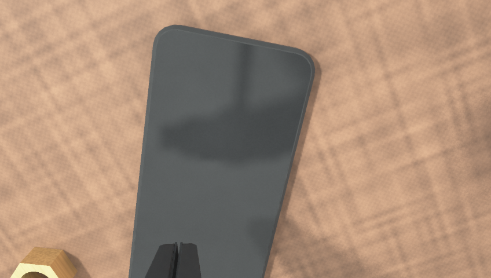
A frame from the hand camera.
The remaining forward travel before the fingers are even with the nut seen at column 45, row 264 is 35 millimetres.
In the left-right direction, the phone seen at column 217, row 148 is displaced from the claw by 13 millimetres to the right.
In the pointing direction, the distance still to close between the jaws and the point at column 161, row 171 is 49 millimetres.
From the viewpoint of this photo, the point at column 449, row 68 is 164 millimetres away.
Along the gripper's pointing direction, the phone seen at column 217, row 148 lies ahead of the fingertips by 50 millimetres.
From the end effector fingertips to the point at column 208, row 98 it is 65 millimetres.
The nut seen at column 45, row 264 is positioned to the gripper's left.
